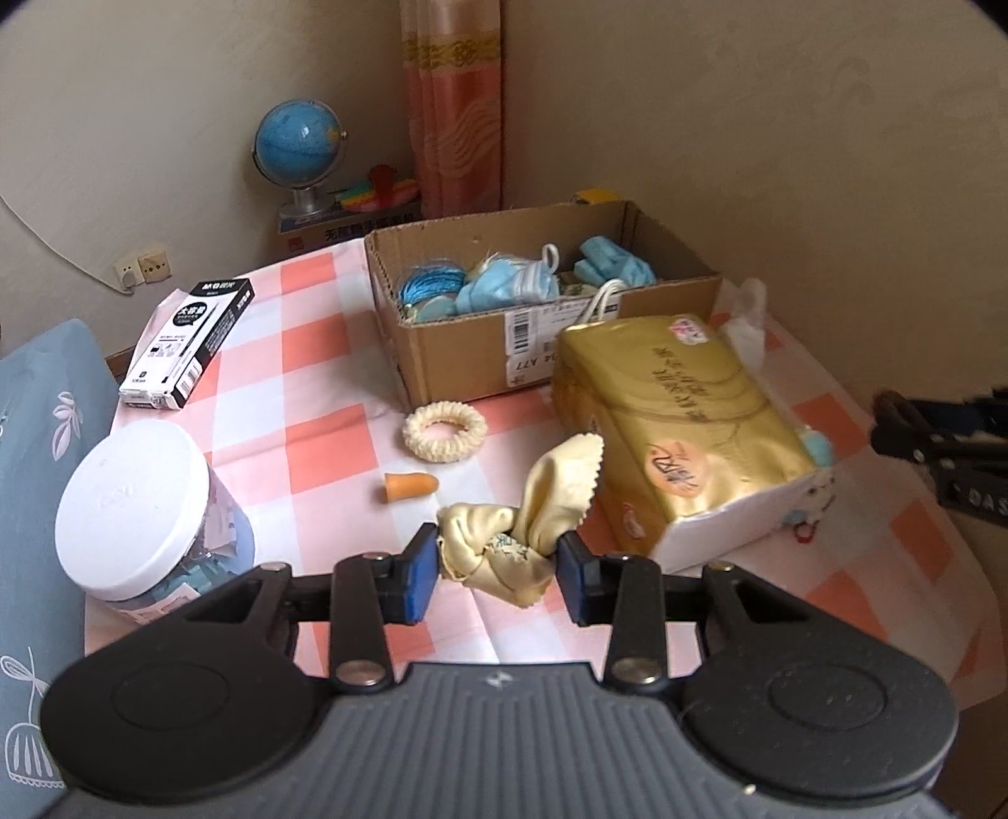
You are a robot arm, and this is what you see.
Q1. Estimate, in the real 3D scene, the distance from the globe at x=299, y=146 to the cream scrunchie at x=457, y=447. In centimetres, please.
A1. 91.7 centimetres.

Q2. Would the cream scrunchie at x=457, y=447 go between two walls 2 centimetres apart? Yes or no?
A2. No.

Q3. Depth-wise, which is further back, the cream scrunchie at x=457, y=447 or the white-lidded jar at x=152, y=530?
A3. The cream scrunchie.

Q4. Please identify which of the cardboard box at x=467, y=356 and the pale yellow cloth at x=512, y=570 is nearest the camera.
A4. The pale yellow cloth.

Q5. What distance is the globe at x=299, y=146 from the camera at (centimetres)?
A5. 81.5 centimetres.

